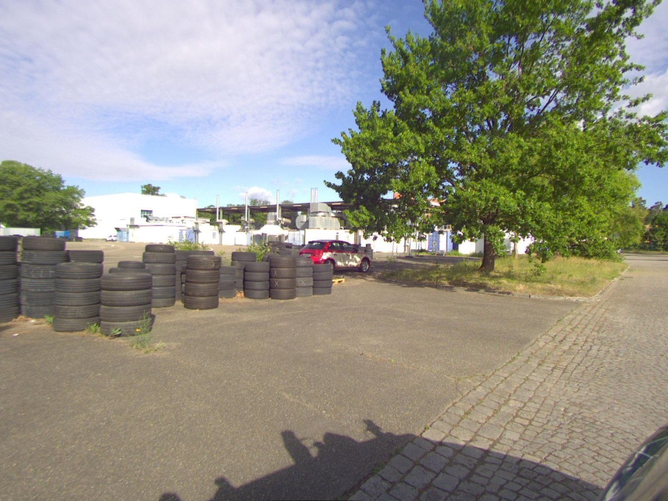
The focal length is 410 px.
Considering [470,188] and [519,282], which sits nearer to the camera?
[470,188]

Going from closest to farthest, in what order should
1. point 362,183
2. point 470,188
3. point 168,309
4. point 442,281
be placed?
point 168,309
point 470,188
point 442,281
point 362,183

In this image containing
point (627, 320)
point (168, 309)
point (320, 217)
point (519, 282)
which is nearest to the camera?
point (168, 309)

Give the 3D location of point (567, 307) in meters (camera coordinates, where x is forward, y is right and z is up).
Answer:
(10.28, 5.60, -1.32)

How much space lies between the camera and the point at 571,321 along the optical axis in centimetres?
846

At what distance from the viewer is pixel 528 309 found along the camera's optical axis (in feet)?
31.6

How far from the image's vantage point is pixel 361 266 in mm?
19265

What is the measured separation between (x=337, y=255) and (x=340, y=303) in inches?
335

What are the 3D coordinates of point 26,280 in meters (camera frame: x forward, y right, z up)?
(6.51, -4.99, -0.47)

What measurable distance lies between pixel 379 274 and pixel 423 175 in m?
6.14

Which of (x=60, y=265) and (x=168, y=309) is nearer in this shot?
(x=60, y=265)

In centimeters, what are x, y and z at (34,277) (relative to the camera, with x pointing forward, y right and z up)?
(656, -490, -42)

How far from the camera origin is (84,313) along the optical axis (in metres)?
5.86

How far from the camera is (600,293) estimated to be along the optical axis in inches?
522

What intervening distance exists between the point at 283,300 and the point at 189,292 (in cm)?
242

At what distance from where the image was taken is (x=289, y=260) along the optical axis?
10.3m

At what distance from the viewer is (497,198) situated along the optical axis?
36.3ft

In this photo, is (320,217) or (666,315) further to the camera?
(320,217)

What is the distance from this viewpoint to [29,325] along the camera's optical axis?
593 centimetres

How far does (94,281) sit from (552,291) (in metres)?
12.2

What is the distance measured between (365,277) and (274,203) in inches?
2157

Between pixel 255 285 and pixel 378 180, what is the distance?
22.9ft

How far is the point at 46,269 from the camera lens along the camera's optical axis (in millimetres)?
6547
